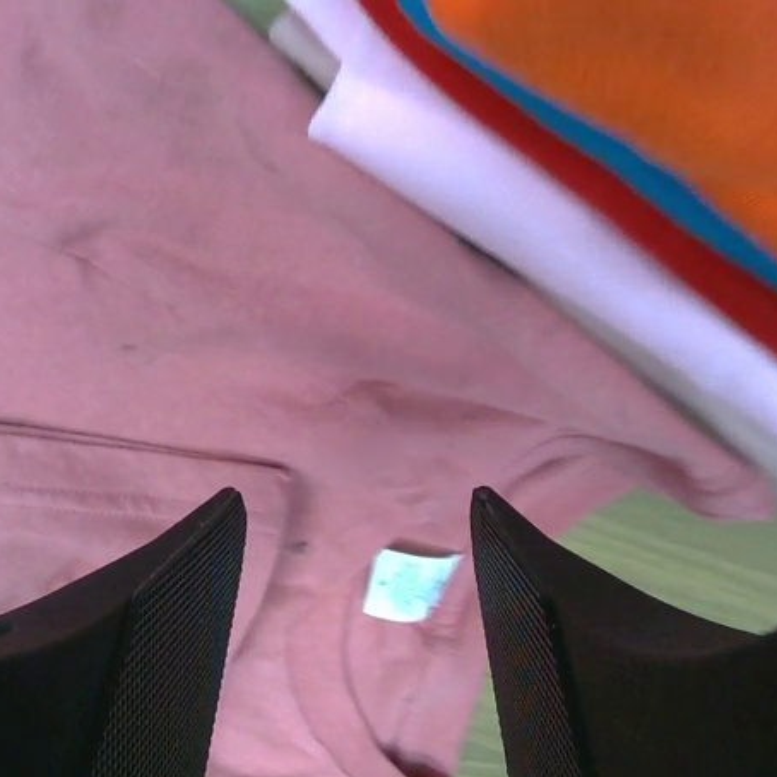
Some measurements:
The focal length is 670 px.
Q1. Would swinging the camera right bring the cloth at pixel [120, 300] closer to the middle of the image?
A1. no

Q2. Suppose a robot drags the cloth at pixel [120, 300] a little to the right. Relative to the image, is that toward the centre or away from the centre?
A2. toward the centre

